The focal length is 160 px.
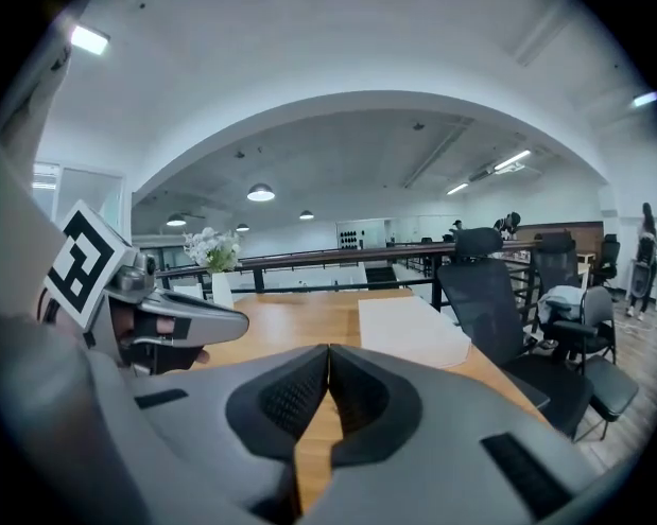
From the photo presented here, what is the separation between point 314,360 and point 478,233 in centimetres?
98.0

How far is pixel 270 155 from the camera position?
321.0cm

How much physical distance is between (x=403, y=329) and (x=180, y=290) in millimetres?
1530

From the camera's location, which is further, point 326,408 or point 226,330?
point 326,408

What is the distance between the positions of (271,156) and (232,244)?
373.5 centimetres

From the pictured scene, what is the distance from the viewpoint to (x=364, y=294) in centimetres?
83.5

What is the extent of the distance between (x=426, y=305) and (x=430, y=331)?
0.164 metres

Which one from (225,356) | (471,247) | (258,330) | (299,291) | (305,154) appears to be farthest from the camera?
(305,154)

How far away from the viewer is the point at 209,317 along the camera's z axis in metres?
0.112

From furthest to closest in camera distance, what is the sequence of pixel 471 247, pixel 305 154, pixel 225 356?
pixel 305 154
pixel 471 247
pixel 225 356

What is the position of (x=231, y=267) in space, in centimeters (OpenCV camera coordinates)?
(-38.1, 2.0, 57.7)

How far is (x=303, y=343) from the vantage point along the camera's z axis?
17.18 inches

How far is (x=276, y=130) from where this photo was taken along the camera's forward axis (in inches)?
97.88

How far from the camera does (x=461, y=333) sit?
28.3 cm

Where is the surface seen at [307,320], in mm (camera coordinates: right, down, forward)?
(-80, 220, 579)

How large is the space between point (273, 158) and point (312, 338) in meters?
4.194

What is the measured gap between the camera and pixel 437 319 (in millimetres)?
366

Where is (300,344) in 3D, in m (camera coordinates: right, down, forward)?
(-0.080, 0.237, 0.431)

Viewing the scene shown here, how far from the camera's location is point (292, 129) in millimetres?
2557

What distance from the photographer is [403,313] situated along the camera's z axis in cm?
44.1

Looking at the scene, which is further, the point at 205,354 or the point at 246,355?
the point at 246,355

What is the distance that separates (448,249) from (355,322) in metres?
0.832

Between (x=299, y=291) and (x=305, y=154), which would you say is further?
(x=305, y=154)
